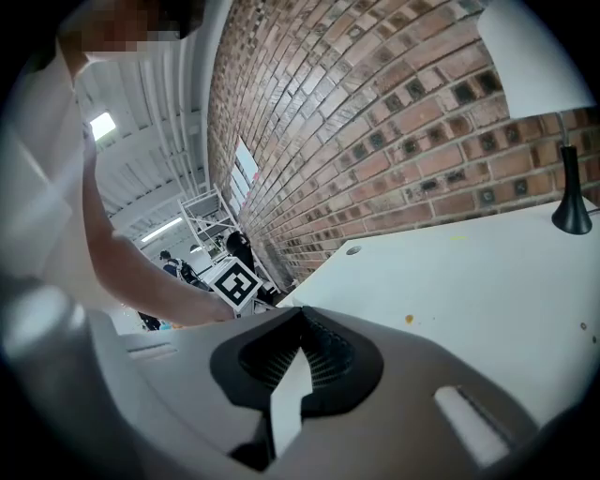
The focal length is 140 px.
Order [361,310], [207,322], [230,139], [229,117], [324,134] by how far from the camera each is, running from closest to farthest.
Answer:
[207,322], [361,310], [324,134], [229,117], [230,139]

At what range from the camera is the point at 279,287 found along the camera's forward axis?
2113mm

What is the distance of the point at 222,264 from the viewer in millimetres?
229

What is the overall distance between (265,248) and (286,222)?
0.766 meters

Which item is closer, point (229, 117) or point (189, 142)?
point (229, 117)

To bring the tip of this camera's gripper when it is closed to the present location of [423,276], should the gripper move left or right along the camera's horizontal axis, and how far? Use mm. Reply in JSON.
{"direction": "right", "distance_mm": 236}

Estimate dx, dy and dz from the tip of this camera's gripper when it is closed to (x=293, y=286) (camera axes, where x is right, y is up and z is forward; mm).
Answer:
(-79, -501, 1446)

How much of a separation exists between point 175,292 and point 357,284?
360mm

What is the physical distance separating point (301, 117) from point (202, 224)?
2.259 meters

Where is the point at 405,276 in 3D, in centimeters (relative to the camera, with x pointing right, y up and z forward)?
(20.9, -7.7, 24.1)

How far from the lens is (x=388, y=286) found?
246 millimetres

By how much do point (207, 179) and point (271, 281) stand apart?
239.1cm

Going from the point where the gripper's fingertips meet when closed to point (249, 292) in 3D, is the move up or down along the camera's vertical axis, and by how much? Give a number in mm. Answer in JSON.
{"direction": "down", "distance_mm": 36}

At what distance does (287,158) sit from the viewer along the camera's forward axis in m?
0.630

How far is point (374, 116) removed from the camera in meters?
0.292

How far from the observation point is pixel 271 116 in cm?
54.5

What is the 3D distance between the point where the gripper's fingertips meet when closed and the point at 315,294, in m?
0.277

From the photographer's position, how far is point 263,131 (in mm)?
638

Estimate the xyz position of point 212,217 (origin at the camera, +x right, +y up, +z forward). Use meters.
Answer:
(-1.799, 0.403, 2.552)

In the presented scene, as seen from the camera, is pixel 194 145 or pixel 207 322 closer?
pixel 207 322

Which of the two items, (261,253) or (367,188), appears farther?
(261,253)

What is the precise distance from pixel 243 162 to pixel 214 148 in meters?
0.808

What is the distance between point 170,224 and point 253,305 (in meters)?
4.223

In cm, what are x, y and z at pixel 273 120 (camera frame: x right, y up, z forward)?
(-13.5, 56.3, 55.2)

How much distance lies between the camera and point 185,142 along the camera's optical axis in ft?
4.453

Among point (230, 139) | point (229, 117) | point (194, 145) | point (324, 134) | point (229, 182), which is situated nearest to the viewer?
point (324, 134)

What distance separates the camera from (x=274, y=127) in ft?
1.879
